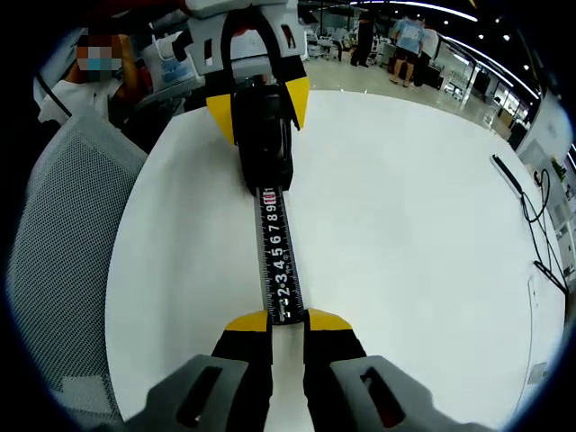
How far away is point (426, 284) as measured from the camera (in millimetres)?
130

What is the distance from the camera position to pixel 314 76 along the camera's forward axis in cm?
221.2

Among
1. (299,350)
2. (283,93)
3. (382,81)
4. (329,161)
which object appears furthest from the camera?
(382,81)

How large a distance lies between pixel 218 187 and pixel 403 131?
0.932ft

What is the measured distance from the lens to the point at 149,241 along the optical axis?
15.8 cm

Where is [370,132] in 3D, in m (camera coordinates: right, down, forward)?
(0.114, -0.129, 0.233)

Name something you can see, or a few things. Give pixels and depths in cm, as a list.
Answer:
- case (265, 136): 13.8 cm

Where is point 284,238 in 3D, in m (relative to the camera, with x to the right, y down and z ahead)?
(-0.004, 0.011, 0.147)

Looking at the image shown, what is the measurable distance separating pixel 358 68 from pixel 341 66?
0.346 meters

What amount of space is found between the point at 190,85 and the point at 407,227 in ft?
2.870

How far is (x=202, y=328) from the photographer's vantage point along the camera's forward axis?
0.121 m

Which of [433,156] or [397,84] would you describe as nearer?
[433,156]

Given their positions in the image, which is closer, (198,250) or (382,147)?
(198,250)

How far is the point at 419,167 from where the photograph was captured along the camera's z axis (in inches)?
7.87

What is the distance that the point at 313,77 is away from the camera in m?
2.184

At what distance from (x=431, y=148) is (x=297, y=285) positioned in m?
0.288

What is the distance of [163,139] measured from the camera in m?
0.253

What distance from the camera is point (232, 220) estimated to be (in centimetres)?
16.7
